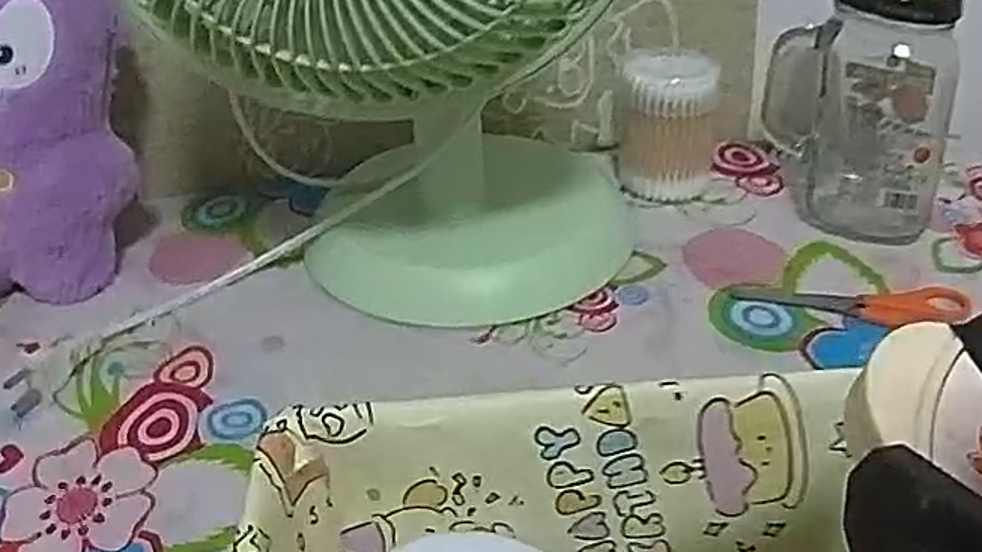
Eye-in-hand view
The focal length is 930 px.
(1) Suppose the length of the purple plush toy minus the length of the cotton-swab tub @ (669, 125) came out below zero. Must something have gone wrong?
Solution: yes
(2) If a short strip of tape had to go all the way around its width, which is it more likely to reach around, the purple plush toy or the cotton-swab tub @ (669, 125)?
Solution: the cotton-swab tub
